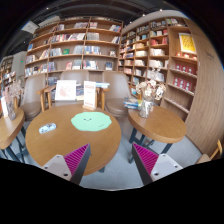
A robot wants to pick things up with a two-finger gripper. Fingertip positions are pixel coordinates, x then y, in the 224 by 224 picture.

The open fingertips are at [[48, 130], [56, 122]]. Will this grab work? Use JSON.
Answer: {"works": false, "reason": "finger_hits_object"}

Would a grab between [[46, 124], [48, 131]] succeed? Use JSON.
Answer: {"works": true}

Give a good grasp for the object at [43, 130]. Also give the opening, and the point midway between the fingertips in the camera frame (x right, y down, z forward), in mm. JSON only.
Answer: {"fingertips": [[51, 122], [53, 130]], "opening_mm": 79, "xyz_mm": [-341, 84, 413]}

